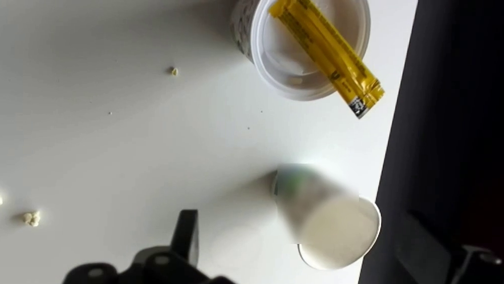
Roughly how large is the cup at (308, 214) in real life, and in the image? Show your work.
True size ~ 12.5 cm
Opposite edges: (271, 191), (369, 251)
Apparent size = sqrt((369 - 271)**2 + (251 - 191)**2) = 115 px
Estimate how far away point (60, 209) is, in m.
0.396
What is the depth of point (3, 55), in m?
0.323
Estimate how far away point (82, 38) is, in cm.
33.3
